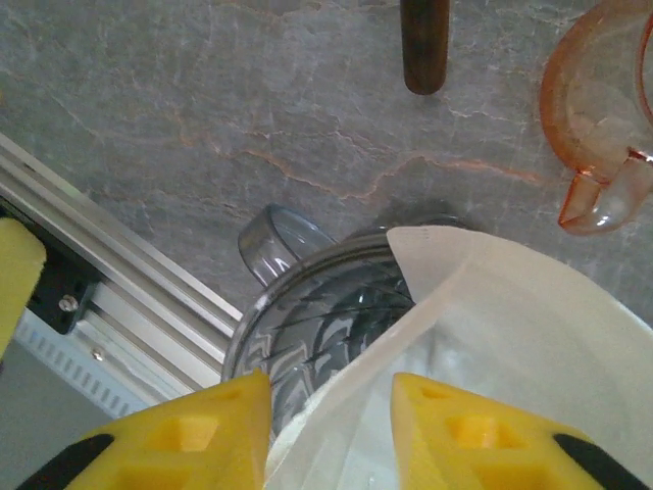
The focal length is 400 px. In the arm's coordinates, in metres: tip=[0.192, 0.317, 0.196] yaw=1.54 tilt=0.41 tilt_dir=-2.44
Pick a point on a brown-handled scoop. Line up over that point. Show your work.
Brown-handled scoop: at (424, 17)
Going straight down, the gripper lands at: (408, 255)
Offset right in the image ≈ 0.012 m
Offset up in the image ≈ 0.116 m
Image right, in the arm's axes = (cos(yaw), sin(yaw)) = (cos(1.54), sin(1.54)) = (0.031, 1.000)
Image up, in the arm's axes = (-sin(yaw), cos(yaw)) = (-1.000, 0.031)
Move = offset right × image right + offset up × image up = 0.012 × (0.031, 1.000) + 0.116 × (-1.000, 0.031) = (-0.116, 0.016) m
Target = tip + move = (0.192, 0.317) + (-0.116, 0.016) = (0.076, 0.333) m
Length of the move = √((-0.116)² + 0.016²) = 0.117 m
Lined up before moving (within 0.02 m)? 0.117 ≥ 0.02, so no
